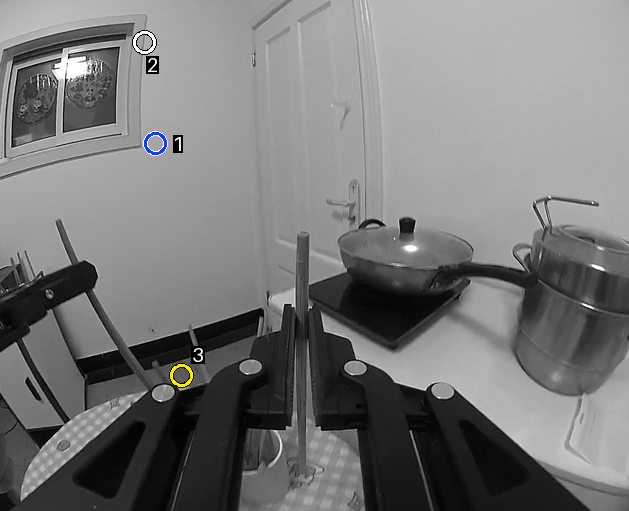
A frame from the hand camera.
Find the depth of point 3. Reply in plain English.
It's roughly 1.40 meters from the lens.

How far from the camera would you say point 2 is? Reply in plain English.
1.03 meters, roughly.

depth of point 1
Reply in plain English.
Roughly 1.27 meters from the viewpoint.

